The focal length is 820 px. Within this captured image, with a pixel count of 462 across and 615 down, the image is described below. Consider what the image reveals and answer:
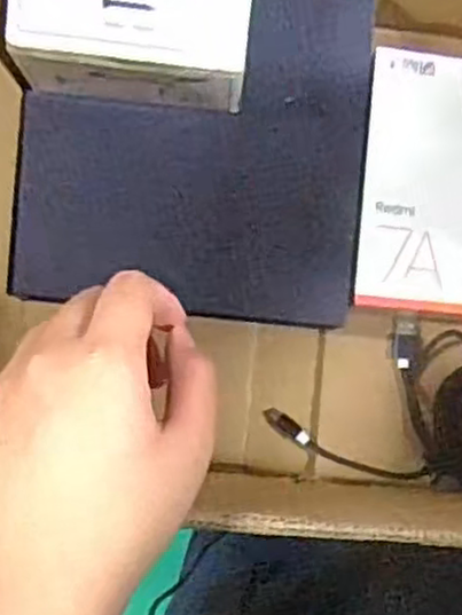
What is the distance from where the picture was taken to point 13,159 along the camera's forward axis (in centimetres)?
51.1

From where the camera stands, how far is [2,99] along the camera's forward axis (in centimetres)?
49.3

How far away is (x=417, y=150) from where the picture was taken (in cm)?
51.5

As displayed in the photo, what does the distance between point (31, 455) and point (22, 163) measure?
0.279 m

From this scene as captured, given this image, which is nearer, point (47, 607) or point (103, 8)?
point (47, 607)

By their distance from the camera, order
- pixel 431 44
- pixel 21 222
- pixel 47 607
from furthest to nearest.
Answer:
1. pixel 431 44
2. pixel 21 222
3. pixel 47 607

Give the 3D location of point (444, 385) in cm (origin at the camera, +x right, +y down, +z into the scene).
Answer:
(14.5, 5.3, 54.7)

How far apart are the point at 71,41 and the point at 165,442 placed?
0.836ft

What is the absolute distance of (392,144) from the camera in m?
0.517

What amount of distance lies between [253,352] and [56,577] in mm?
301

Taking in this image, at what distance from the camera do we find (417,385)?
0.547 m

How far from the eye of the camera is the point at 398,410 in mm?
545

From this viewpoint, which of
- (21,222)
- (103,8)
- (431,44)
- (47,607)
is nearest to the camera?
(47,607)

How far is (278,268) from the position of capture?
1.713 feet

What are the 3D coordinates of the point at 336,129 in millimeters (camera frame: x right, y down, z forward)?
(66, -108, 522)

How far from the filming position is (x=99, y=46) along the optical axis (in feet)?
1.505

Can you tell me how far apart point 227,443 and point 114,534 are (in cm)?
27.0

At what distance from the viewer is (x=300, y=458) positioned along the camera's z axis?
543 millimetres

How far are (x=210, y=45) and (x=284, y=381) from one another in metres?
0.214

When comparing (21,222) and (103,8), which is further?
(21,222)

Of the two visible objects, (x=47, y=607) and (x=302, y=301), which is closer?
(x=47, y=607)

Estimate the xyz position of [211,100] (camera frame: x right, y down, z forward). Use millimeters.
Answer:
(-10, -117, 494)

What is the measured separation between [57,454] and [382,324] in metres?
0.322
